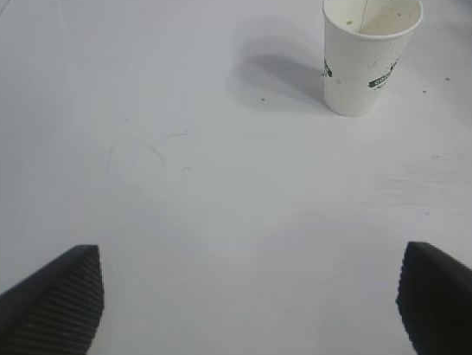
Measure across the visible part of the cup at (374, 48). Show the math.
Real size ≈ 7.2 cm
Edge pixels: (325, 48), (404, 48)
Size in pixels = 404 - 325 = 79 px
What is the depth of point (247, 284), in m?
0.386
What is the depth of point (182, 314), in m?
0.372
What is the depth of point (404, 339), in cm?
36.1
